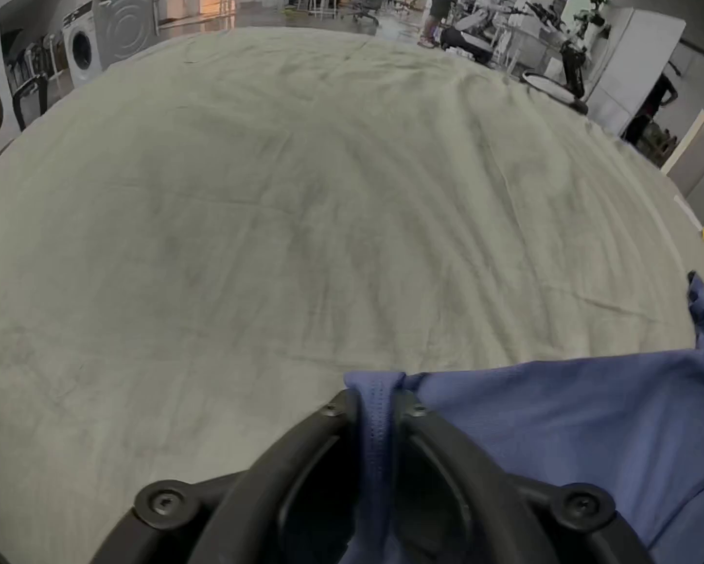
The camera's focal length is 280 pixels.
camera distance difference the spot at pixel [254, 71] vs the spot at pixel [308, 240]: 0.14 metres.
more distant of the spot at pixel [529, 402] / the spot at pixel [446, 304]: The spot at pixel [446, 304].
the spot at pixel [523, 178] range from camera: 0.22 metres.
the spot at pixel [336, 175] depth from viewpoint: 0.18 metres.
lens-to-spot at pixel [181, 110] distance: 0.22 metres.
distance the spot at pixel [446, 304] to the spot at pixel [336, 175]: 0.11 metres.
